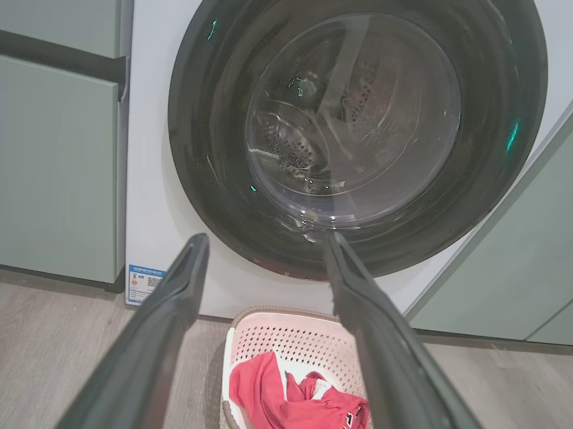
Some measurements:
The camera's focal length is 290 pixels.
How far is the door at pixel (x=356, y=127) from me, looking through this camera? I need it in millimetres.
438
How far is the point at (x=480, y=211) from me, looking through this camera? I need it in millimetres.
457
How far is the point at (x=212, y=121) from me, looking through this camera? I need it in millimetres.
373
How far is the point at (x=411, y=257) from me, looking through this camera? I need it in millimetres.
508
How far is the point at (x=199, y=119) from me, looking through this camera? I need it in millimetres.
364
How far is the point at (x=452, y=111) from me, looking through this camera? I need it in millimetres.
402
